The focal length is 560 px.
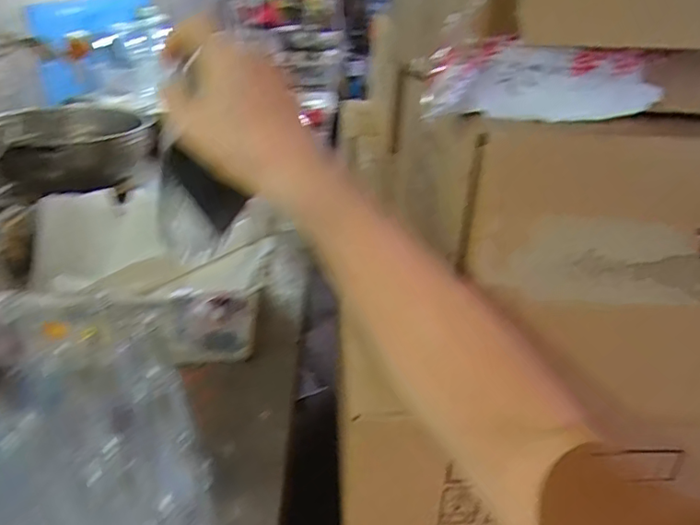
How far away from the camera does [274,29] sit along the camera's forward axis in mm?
2744

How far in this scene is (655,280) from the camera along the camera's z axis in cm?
39.0

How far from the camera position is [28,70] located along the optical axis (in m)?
1.278

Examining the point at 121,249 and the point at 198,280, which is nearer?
the point at 198,280

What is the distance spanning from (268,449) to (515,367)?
0.400 meters

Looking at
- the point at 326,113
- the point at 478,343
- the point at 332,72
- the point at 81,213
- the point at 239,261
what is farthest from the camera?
the point at 332,72

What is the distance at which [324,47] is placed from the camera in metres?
2.666

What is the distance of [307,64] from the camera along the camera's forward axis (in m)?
2.638

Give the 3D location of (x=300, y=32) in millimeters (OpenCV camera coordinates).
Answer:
(-237, -1107, 2702)

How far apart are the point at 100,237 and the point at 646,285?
0.799 metres

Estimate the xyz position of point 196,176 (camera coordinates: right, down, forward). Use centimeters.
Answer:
(-9.3, -5.2, 33.9)

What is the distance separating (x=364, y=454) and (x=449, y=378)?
171mm

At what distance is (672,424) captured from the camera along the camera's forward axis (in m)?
0.464

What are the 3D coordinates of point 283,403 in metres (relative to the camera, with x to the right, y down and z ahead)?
(-0.083, 0.177, 0.701)

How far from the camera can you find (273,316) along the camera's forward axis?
881 millimetres

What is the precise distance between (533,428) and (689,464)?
0.929 ft

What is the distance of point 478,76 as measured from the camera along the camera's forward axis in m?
0.358

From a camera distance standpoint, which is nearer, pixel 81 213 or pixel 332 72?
pixel 81 213

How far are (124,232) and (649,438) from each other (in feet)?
2.562

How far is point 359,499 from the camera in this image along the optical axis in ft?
1.577

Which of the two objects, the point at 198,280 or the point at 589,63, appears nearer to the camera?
the point at 589,63

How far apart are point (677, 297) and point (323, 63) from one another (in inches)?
96.33

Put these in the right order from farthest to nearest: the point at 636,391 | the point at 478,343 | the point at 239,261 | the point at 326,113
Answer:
1. the point at 326,113
2. the point at 239,261
3. the point at 636,391
4. the point at 478,343
